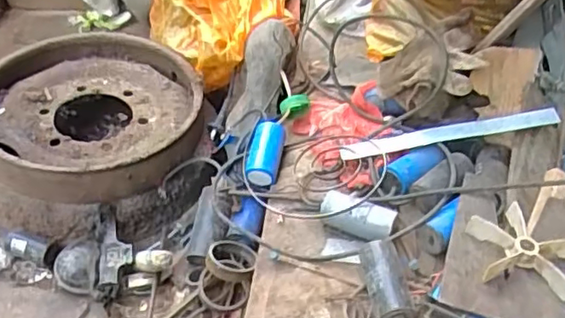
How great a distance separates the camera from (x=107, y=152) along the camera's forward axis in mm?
1070

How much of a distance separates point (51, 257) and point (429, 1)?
80.0cm

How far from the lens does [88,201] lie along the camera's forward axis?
3.316 feet

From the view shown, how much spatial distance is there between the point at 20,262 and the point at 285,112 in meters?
0.516

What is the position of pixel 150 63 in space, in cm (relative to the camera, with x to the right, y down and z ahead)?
(-27.8, -20.1, 125.1)

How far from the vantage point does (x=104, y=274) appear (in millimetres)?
950

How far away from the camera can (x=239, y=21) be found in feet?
3.856

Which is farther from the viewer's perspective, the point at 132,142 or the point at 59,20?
the point at 59,20

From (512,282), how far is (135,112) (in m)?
0.767

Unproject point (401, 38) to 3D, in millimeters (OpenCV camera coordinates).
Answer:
(222, -224, 1097)

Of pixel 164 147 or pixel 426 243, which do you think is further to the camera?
pixel 164 147

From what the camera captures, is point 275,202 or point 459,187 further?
point 275,202

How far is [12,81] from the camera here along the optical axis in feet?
3.871

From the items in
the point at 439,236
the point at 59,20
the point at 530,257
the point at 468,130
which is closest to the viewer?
the point at 530,257

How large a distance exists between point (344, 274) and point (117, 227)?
44.0 cm

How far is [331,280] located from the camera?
786 millimetres

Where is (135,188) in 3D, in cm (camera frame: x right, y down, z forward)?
(-25.4, 5.2, 102.2)

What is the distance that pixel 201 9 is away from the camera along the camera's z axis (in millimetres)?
1229

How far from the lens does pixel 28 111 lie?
115.2 centimetres

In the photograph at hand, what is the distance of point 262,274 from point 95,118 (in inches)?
26.90

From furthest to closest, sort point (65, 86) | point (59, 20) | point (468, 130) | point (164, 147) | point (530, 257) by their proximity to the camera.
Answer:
point (59, 20), point (65, 86), point (164, 147), point (468, 130), point (530, 257)

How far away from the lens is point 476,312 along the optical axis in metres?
0.673

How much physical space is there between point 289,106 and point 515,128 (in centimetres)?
38.0
